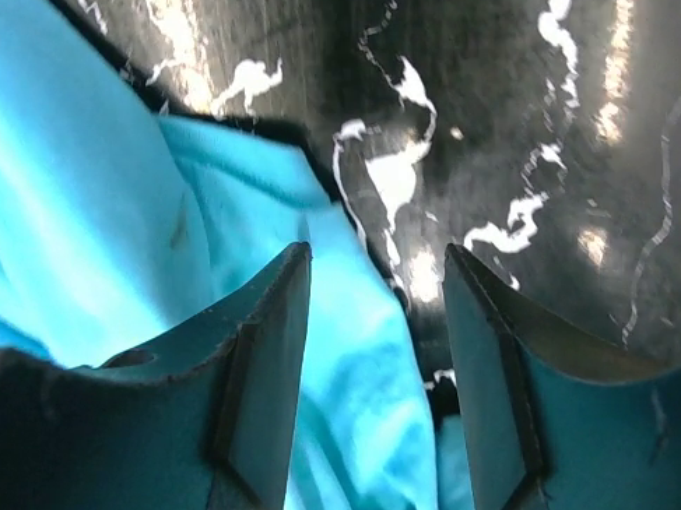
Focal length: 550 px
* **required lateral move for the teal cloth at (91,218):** Left
